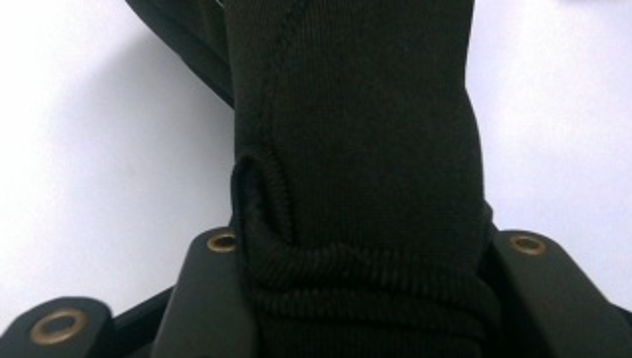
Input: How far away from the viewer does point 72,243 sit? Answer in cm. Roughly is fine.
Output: Maybe 14cm.
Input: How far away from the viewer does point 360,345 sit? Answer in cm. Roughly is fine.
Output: Maybe 6cm.
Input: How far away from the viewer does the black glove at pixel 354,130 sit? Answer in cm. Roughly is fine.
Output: Maybe 7cm.
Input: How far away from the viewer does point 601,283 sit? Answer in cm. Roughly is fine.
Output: Maybe 14cm.
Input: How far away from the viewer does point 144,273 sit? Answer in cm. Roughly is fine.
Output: Maybe 14cm.
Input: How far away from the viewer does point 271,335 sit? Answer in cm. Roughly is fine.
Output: Maybe 6cm.
